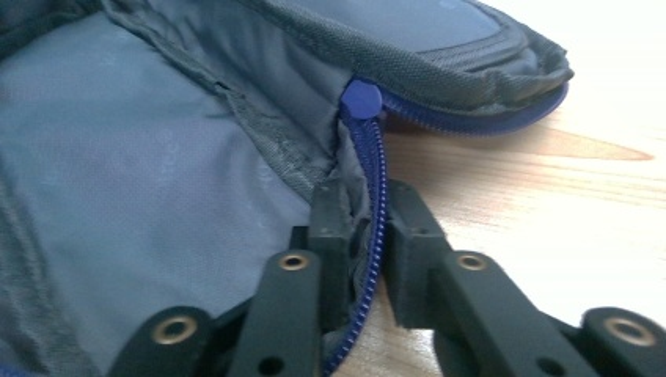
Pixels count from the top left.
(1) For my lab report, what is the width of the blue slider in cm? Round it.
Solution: 1 cm
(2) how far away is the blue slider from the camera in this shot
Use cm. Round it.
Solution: 9 cm
